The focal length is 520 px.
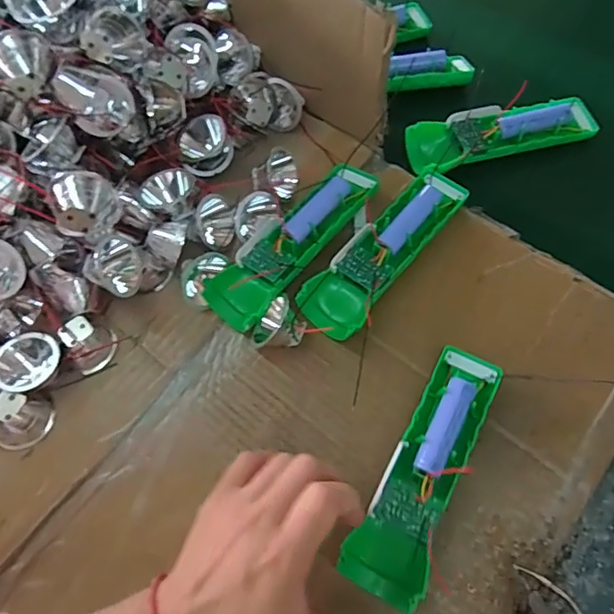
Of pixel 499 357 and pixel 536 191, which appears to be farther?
pixel 536 191

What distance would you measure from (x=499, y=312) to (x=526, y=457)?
0.104 metres

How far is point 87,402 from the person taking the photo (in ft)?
1.223

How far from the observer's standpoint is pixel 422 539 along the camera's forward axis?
0.303m

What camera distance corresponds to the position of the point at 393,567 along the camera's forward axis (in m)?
0.300

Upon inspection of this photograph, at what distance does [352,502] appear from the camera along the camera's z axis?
26.2 cm

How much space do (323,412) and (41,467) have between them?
193 mm

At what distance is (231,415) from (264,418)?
24 millimetres

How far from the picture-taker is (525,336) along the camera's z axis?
0.370m

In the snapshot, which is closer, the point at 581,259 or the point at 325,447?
the point at 325,447

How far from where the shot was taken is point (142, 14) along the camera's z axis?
0.389 metres

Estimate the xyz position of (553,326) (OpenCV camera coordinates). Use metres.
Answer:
(0.177, 0.014, 0.368)

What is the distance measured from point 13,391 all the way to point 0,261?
9.3cm

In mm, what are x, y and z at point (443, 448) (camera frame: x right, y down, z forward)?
(84, 86, 316)

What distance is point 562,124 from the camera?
1.370 ft

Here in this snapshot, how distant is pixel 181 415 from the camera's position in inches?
14.49

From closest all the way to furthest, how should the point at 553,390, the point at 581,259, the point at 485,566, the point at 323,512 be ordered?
the point at 323,512 → the point at 485,566 → the point at 553,390 → the point at 581,259

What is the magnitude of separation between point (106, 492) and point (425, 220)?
11.68 inches

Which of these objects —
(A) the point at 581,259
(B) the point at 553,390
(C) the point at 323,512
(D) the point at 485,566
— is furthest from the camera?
(A) the point at 581,259

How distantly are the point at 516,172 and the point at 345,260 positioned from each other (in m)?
0.176

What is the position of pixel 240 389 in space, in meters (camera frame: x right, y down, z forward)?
(-0.048, 0.059, 0.375)

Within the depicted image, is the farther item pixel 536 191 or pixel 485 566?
pixel 536 191

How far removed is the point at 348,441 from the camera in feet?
1.161
